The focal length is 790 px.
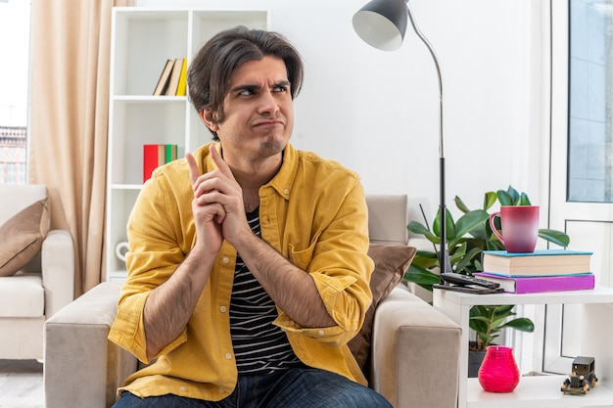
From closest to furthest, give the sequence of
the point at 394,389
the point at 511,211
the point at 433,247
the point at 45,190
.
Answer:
the point at 394,389 < the point at 511,211 < the point at 433,247 < the point at 45,190

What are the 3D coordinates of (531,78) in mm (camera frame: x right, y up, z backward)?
(1011, 564, -3564)

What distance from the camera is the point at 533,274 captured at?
1.97 metres

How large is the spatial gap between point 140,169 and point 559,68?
2095mm

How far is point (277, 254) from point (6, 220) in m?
2.42

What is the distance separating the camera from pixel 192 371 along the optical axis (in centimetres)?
159

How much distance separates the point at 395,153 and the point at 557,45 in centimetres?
91

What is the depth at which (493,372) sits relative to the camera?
2.09m

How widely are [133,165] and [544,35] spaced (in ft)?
6.89

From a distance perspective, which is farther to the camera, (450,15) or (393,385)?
(450,15)

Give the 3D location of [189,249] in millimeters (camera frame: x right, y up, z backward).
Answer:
(-251, -96, -1696)

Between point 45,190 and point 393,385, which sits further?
point 45,190

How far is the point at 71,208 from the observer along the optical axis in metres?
4.00

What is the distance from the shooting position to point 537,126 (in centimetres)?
357

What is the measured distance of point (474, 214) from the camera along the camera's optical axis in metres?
3.14

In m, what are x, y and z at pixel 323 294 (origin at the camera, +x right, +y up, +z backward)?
(0.03, -0.18, -1.55)

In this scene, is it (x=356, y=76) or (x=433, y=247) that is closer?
(x=433, y=247)

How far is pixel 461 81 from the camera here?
3.83 metres

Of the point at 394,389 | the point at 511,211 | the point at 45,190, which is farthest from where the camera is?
the point at 45,190

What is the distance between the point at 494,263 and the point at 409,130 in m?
1.94

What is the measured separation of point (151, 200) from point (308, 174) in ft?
1.15

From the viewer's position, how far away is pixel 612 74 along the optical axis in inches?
124

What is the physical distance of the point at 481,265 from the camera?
10.1 feet
